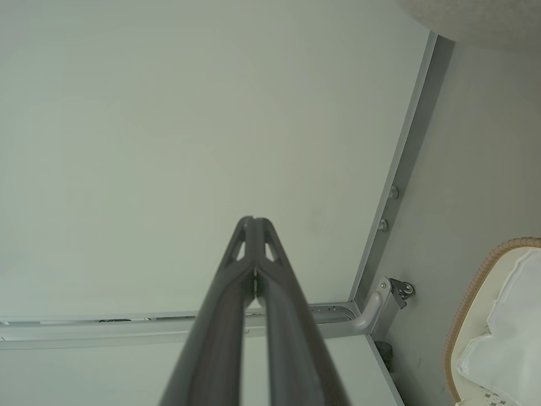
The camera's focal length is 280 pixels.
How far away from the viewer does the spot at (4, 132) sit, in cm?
Roughly 51.8 cm from the viewpoint.
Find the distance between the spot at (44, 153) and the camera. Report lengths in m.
Roughly 0.556 m.
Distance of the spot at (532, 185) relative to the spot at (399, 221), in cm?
approx 36.1 cm
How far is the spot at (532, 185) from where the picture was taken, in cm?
About 46.7 cm from the camera.
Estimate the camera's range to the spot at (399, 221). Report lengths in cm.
It's 81.4 cm away.
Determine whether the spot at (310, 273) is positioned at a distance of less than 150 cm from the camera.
yes
